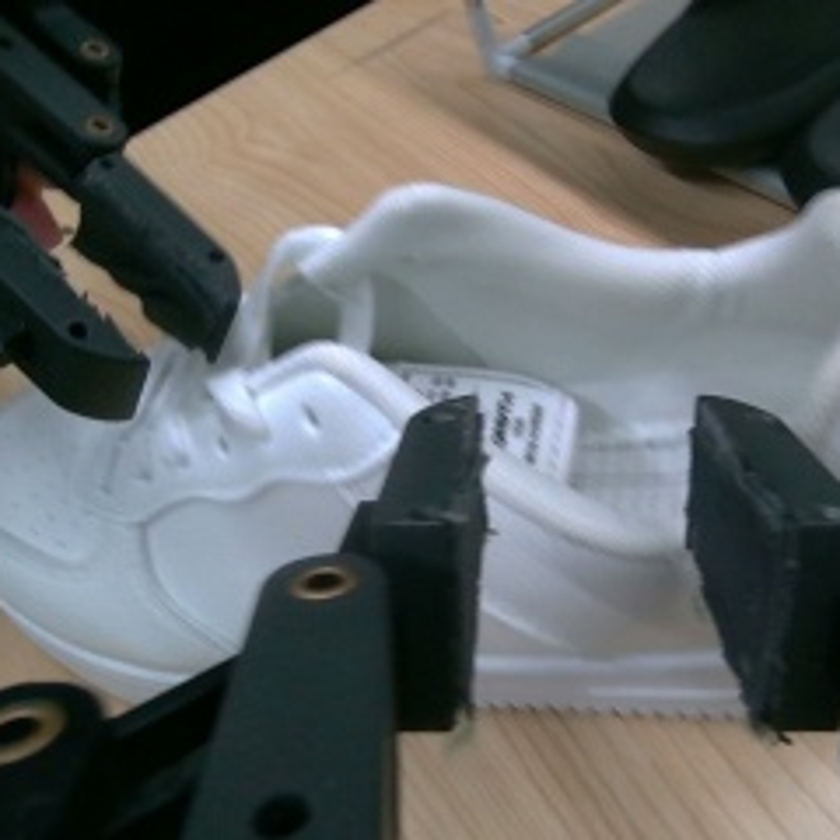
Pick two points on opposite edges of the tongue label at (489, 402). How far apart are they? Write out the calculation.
Physical size ≈ 4.5 cm
Edge pixels: (406, 364), (571, 440)
Apparent size = √((571 - 406)² + (440 - 364)²) = 182 px
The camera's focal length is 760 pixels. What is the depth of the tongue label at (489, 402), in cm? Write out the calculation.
Depth = focal length · physical size / apparent size = 760 · 4.5 / 182 = 18.8 cm
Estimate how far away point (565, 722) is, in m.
0.186
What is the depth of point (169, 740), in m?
0.063
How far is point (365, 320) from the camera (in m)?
0.179
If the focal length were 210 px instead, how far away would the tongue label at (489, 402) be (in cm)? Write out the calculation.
Depth = focal length · physical size / apparent size = 210 · 4.5 / 182 = 5.2 cm
